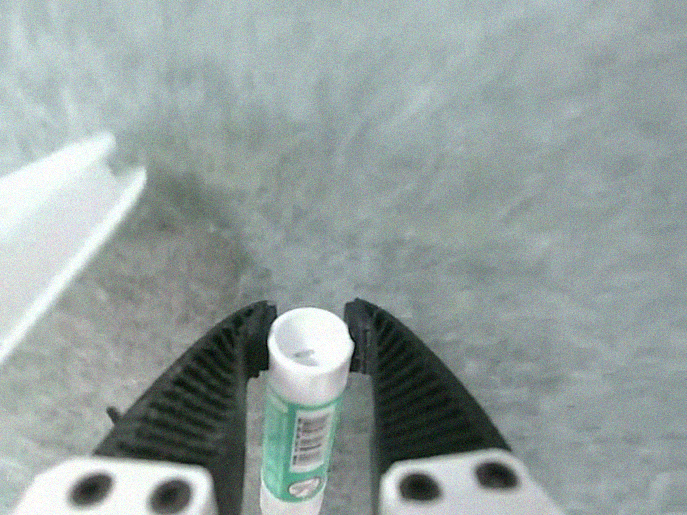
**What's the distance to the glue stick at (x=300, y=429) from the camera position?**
12.4 centimetres

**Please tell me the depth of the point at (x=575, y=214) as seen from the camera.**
15.6 centimetres

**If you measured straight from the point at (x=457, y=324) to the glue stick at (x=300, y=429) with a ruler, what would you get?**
7.4 centimetres

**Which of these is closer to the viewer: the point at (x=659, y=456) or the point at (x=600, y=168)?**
the point at (x=600, y=168)

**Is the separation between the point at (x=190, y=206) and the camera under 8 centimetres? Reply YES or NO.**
NO

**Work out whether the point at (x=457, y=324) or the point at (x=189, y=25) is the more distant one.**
the point at (x=457, y=324)

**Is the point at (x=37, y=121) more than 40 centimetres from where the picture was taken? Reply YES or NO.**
NO

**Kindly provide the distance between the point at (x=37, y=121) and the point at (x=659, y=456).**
25.3 centimetres

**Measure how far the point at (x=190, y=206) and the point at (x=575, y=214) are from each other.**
12.7 centimetres

